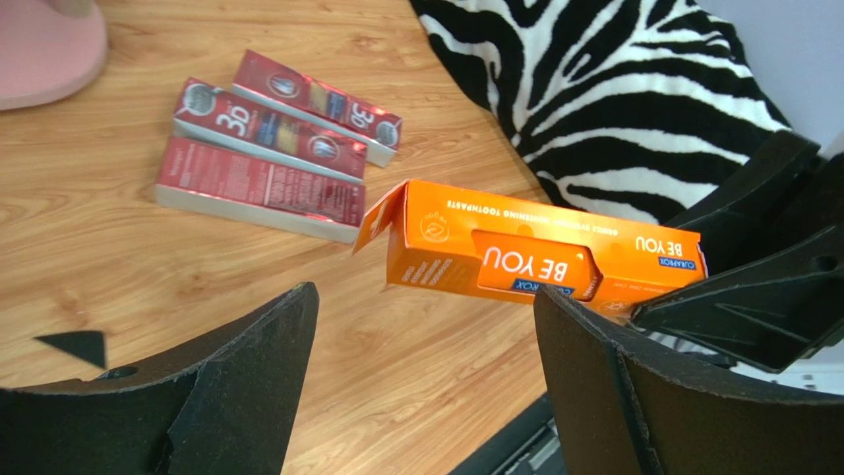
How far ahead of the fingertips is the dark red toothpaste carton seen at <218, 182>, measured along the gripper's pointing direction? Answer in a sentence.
Ignoring sideways offset, the dark red toothpaste carton seen at <218, 182> is ahead of the fingertips along the approach axis by 21.5 centimeters.
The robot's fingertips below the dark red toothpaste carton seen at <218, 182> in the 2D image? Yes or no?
Yes.
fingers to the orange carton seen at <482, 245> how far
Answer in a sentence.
Right now, the orange carton seen at <482, 245> is 5.3 centimeters from the gripper tips.
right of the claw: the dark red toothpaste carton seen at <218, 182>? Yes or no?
no
